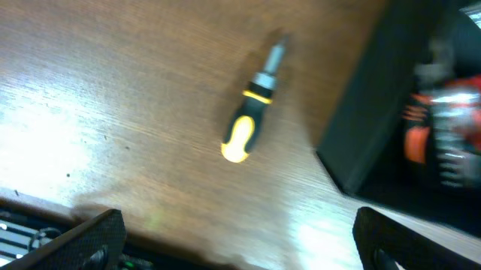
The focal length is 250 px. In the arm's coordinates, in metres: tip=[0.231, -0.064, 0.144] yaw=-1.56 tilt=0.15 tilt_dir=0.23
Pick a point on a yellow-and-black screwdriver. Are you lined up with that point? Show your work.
Yellow-and-black screwdriver: at (246, 125)
Where the gripper would land: (244, 130)
Error right in the image ≈ 0.001 m
Error up in the image ≈ 0.004 m
Image right, in the arm's axes = (cos(yaw), sin(yaw)) = (cos(-1.56), sin(-1.56)) = (0.011, -1.000)
Image up, in the arm's axes = (-sin(yaw), cos(yaw)) = (1.000, 0.011)
Move = error right * image right + error up * image up = 0.001 * (0.011, -1.000) + 0.004 * (1.000, 0.011) = (0.004, -0.001) m
Target = tip + move = (0.231, -0.064) + (0.004, -0.001) = (0.235, -0.065) m
Distance to move = sqrt(0.004^2 + (-0.001)^2) = 0.004 m
Lined up (within 0.02 m)? 0.004 < 0.02, so yes
